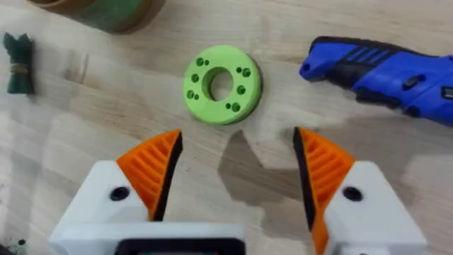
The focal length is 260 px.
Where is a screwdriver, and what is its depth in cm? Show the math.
Pixel: (386, 72)
Opposite edges: (374, 103), (390, 44)
Size in pixels = √((390 − 374)² + (103 − 44)²) = 61 px
Physical size ≈ 5.2 cm
Depth = focal length × physical size / size in pixels = 260 × 5.2 / 61 = 22.2 cm
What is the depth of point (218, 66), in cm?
28.5
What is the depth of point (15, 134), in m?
0.42
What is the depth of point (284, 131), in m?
0.28
